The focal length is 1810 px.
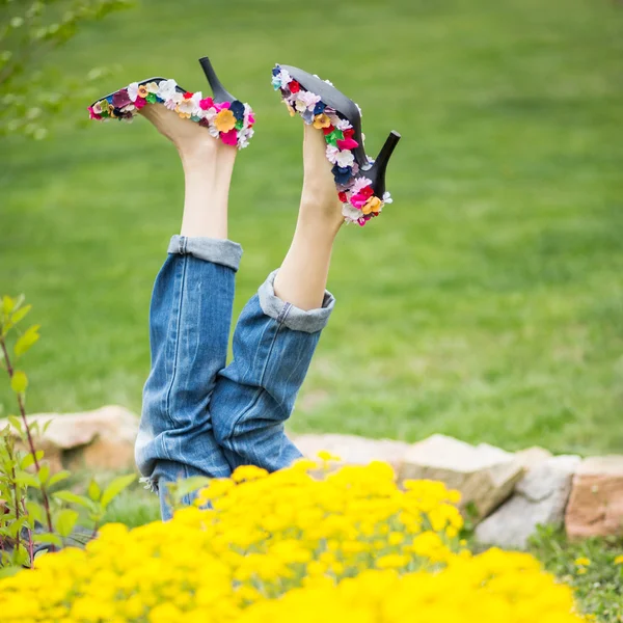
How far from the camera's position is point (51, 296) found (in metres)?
12.0

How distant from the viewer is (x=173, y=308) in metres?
4.20

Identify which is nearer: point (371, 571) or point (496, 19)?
point (371, 571)

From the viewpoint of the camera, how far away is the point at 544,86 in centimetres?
2069

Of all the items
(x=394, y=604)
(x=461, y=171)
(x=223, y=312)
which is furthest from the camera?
(x=461, y=171)

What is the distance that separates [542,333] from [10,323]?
6.56 metres

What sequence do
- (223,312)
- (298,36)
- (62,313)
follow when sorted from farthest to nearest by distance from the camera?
1. (298,36)
2. (62,313)
3. (223,312)

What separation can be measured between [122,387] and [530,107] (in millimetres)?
11140

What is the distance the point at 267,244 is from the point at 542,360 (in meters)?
4.63

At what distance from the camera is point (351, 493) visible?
278 centimetres

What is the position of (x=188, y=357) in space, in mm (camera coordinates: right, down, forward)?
(-283, 106, 4164)

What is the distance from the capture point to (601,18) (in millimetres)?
25312

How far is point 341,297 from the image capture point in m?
11.4

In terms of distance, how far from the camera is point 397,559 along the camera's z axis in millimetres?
2420

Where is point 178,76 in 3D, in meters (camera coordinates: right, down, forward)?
(-1.63, -2.87, 22.11)

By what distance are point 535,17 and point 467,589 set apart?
24804 mm

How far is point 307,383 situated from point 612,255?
10.8 ft

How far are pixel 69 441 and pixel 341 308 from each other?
15.1 feet

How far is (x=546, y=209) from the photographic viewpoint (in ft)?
45.4

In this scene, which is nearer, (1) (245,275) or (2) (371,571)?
(2) (371,571)

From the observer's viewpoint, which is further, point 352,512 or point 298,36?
point 298,36

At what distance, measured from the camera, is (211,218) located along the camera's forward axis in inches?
170

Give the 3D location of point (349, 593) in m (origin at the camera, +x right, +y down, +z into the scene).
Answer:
(0.04, 0.32, 2.07)
